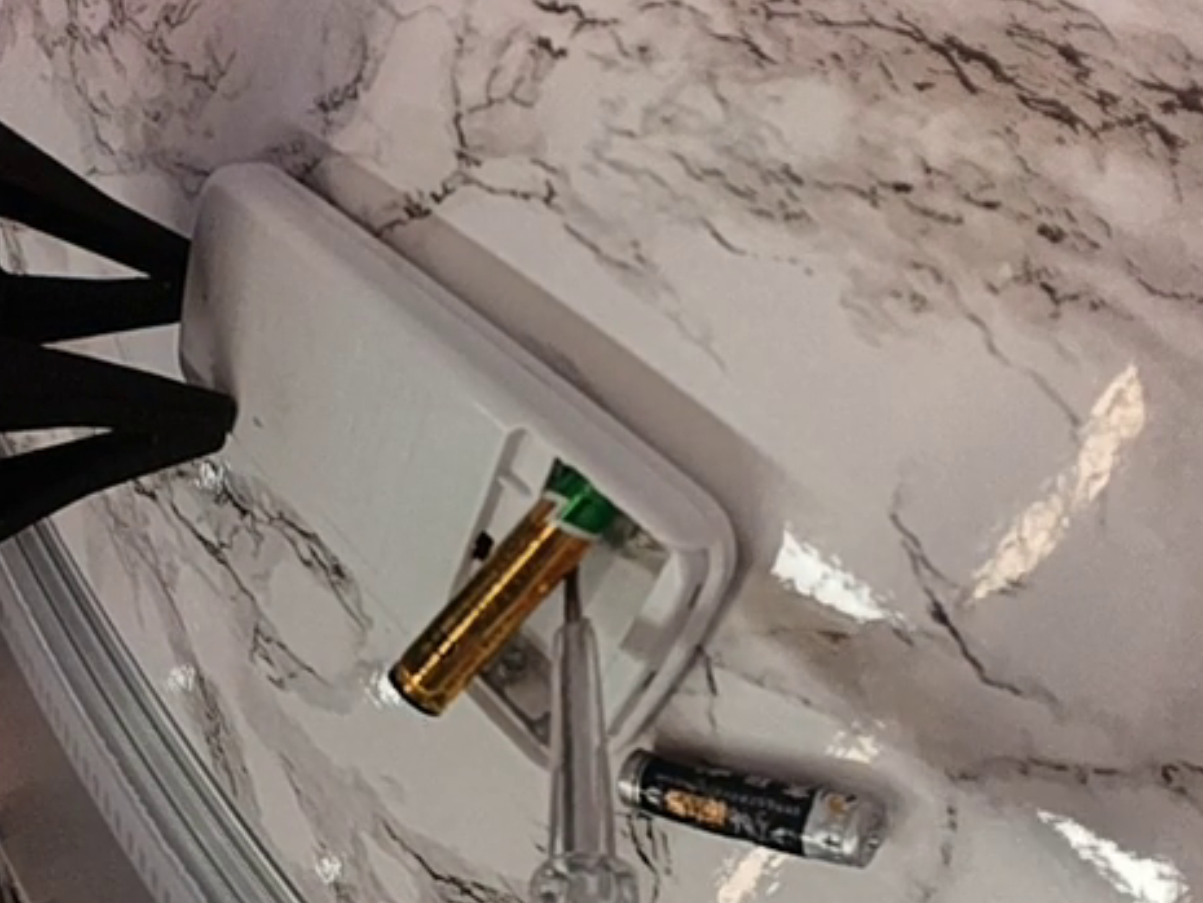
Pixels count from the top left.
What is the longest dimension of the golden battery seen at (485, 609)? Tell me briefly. Roughly 4.2 centimetres.
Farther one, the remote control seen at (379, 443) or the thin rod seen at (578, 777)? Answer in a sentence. The remote control, it's more distant.
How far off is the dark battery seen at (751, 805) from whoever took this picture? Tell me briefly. Maybe 12.4 centimetres.
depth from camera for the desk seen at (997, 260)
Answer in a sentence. It's roughly 9.2 centimetres from the lens.
